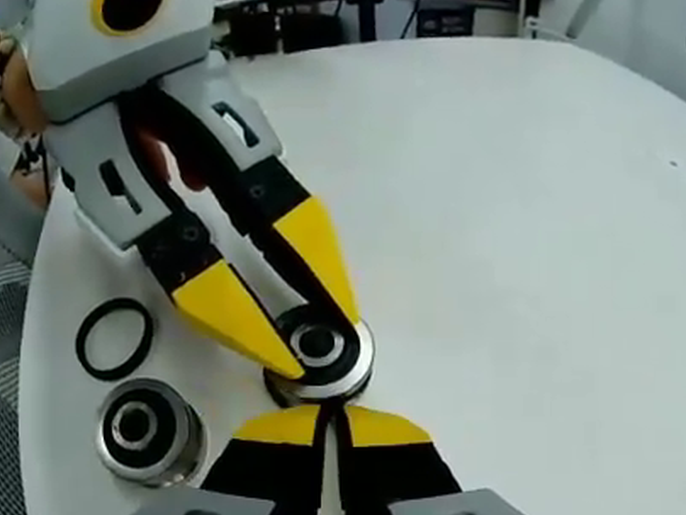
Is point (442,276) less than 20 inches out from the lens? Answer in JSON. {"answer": true}
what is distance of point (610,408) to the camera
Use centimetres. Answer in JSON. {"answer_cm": 11.4}
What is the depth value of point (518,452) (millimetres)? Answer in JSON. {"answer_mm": 109}
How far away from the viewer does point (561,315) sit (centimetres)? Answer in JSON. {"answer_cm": 15.0}
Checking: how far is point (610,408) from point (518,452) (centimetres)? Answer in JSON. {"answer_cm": 5.0}
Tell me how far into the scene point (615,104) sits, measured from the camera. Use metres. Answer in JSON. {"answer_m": 0.361}
